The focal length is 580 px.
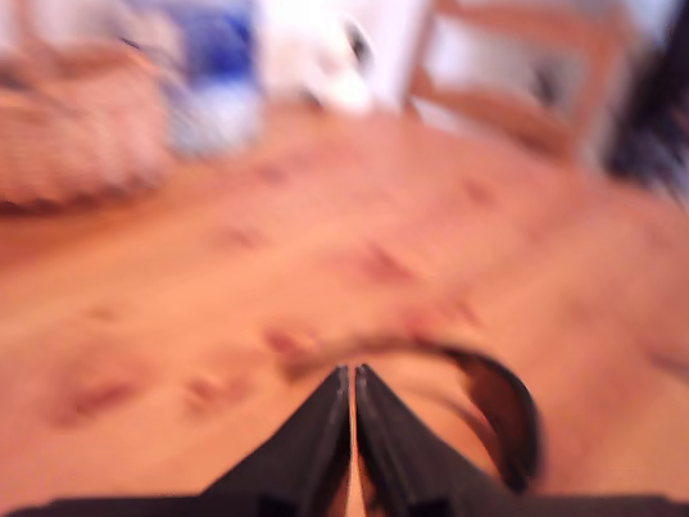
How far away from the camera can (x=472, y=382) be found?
399 mm

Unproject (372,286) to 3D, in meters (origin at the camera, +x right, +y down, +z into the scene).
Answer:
(0.024, 0.024, 0.490)

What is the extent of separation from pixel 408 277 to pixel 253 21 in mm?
351

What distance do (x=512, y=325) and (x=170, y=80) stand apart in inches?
17.39

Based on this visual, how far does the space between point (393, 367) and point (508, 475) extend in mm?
104

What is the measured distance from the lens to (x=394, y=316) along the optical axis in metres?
0.457

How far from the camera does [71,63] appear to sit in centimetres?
61.9

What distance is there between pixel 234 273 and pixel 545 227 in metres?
0.320

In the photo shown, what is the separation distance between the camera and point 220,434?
0.349m

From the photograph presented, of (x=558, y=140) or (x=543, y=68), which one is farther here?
(x=543, y=68)

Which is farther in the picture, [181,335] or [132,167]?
[132,167]

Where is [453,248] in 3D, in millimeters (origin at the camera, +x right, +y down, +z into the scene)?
(103, -10, 552)

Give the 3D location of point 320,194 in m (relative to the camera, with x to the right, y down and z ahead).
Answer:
(-0.027, -0.070, 0.633)

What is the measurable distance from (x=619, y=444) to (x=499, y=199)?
13.23 inches

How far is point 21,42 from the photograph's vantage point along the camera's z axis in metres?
0.606

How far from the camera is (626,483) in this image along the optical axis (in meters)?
0.339

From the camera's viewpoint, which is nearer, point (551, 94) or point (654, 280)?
point (654, 280)

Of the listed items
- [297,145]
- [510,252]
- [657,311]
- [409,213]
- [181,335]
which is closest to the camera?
[181,335]

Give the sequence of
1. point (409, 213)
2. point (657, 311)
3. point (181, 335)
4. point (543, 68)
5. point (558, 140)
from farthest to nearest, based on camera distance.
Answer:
point (543, 68) > point (558, 140) > point (409, 213) > point (657, 311) > point (181, 335)

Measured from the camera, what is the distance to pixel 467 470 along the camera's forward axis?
8.6 cm

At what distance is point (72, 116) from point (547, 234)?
1.501 ft

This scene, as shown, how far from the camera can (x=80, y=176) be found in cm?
53.5

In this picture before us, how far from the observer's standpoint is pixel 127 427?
0.349 m
